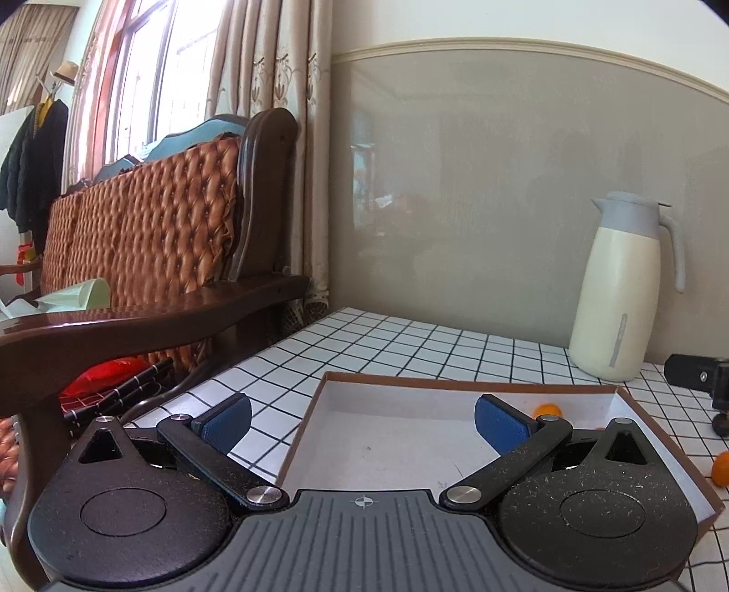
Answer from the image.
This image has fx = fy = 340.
Looking at this photo, what's the depth of pixel (x=519, y=338)?
A: 23 inches B: 3 inches C: 6 inches D: 12 inches
Answer:
A
What's the depth to pixel (x=171, y=423)?
A: 3 inches B: 7 inches
Answer:
A
Guess how far pixel (x=539, y=187) is from the lens.
A: 62 inches B: 20 inches C: 35 inches D: 11 inches
Answer:
B
Compared with pixel (x=457, y=337), is pixel (x=582, y=535) closer to the camera?
A: No B: Yes
Answer:
B
